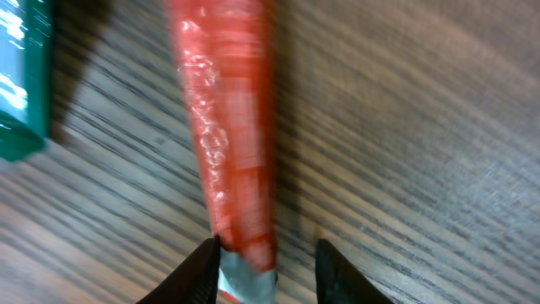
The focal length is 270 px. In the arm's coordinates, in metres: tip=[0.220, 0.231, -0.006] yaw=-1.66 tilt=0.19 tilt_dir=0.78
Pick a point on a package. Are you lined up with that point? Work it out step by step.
Package: at (222, 29)
Where the gripper would land: (266, 252)
Offset right in the picture: about -0.011 m
Offset up in the picture: about 0.070 m
Picture right, in the arm's axes = (cos(yaw), sin(yaw)) = (cos(-1.66), sin(-1.66)) = (-0.089, -0.996)
Picture up, in the arm's axes = (-sin(yaw), cos(yaw)) = (0.996, -0.089)
Move = offset right * picture right + offset up * picture up = -0.011 * (-0.089, -0.996) + 0.070 * (0.996, -0.089) = (0.071, 0.005) m
New position = tip + move = (0.220, 0.231) + (0.071, 0.005) = (0.291, 0.236) m
Distance to move = sqrt(0.071^2 + 0.005^2) = 0.071 m
Lined up (within 0.02 m)? 0.071 >= 0.02, so no
